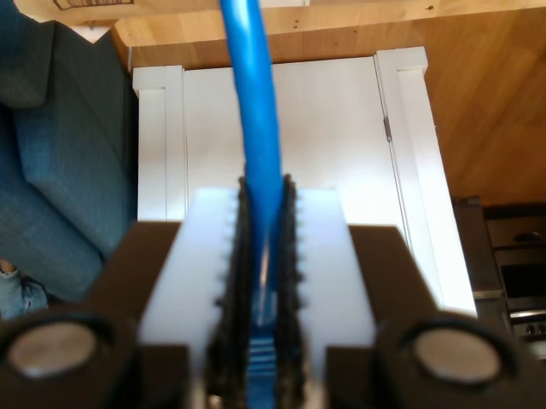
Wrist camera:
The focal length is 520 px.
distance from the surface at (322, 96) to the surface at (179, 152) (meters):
0.50
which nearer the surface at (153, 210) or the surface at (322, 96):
surface at (153, 210)
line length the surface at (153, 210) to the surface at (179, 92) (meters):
0.41
